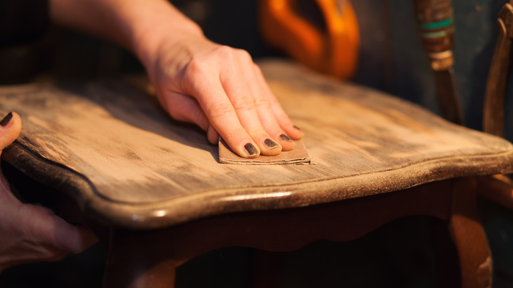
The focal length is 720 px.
Depth to the sandpaper near 266,160, please.
[1] 246.5 cm [2] 59.0 cm [3] 95.0 cm [4] 153.0 cm
Answer: 2
